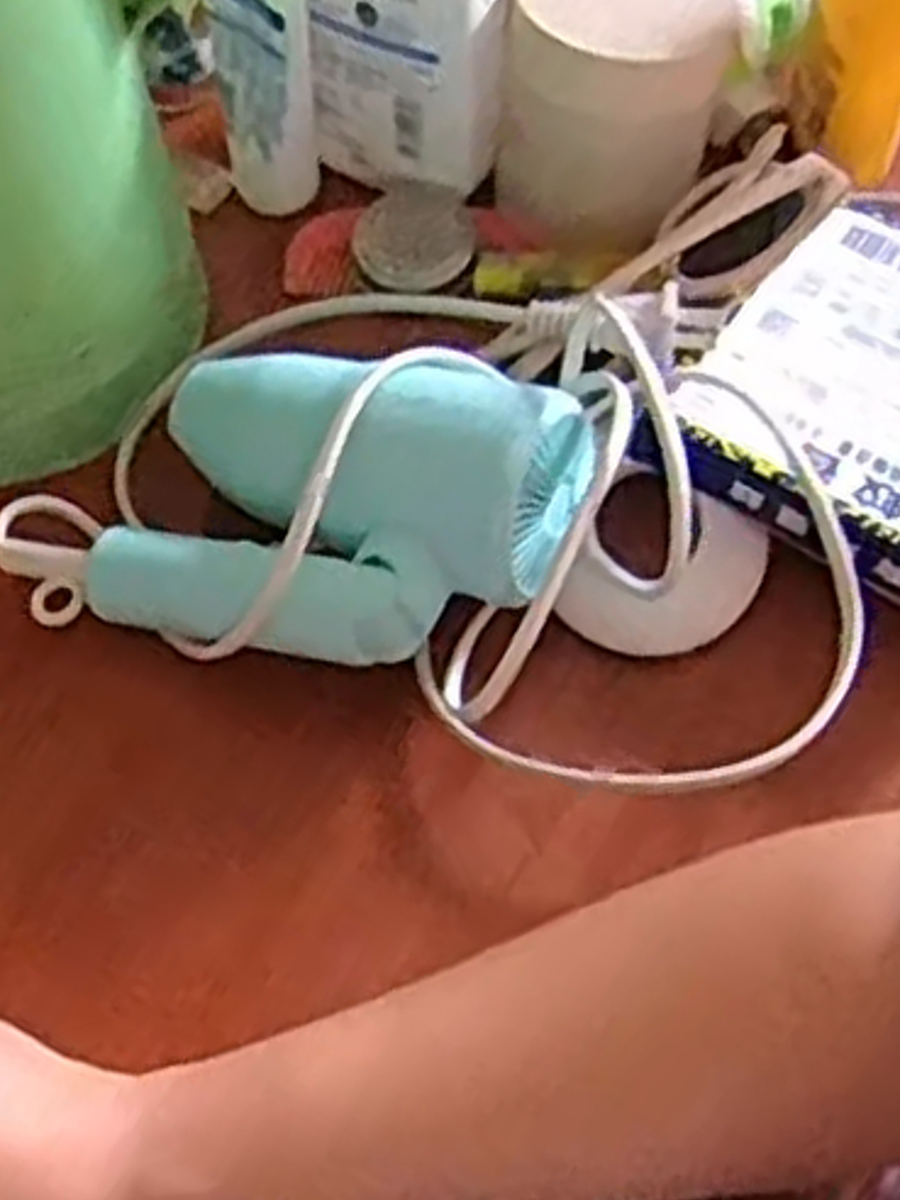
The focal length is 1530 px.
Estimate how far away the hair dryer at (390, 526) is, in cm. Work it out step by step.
Endpoints: (94, 541), (555, 563)
True span ≈ 14.8 cm
Span in the image = sqrt((555 - 94)^2 + (563 - 541)^2) = 462 px
Depth = focal length * true span / span in the image = 1530 * 14.8 / 462 = 49.0 cm
